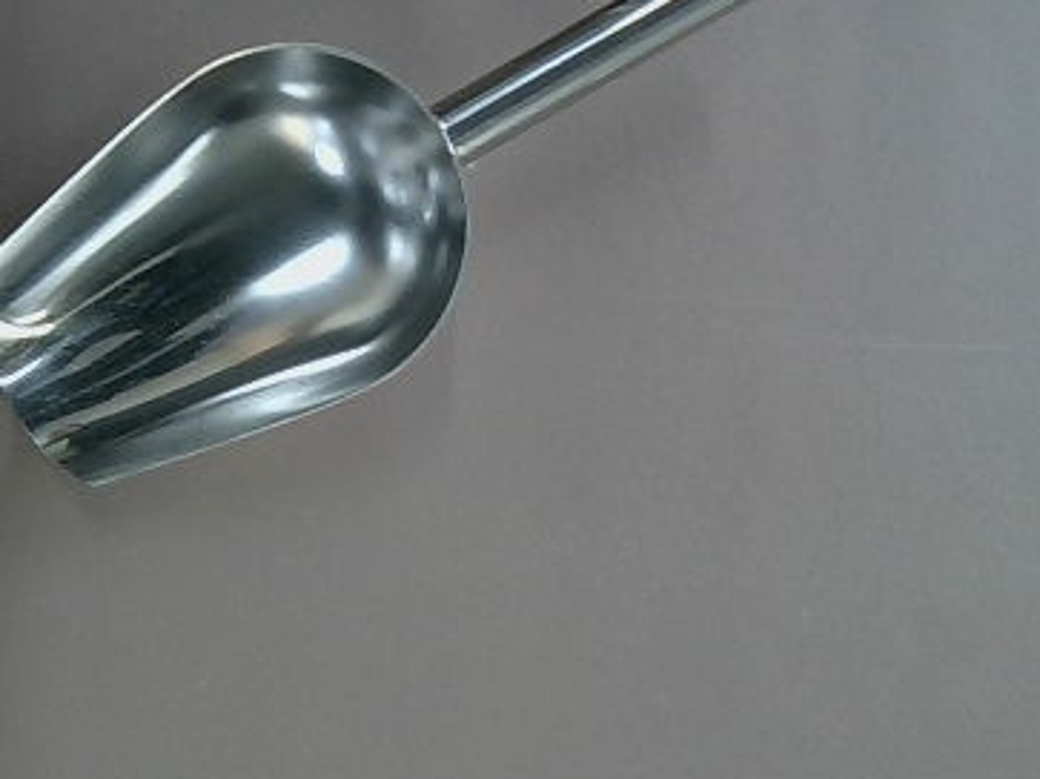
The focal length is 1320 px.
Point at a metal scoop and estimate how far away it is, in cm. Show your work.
Location: (239, 273)
Opposite edges: (263, 47), (457, 273)
Size in the image = sqrt((457 - 263)^2 + (273 - 47)^2) = 298 px
Physical size: about 8.0 cm
Distance from the camera = focal length * physical size / size in the image = 1320 * 8.0 / 298 = 35.4 cm
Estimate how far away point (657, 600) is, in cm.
40.6
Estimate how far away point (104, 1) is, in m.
0.39
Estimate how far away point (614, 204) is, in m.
0.41
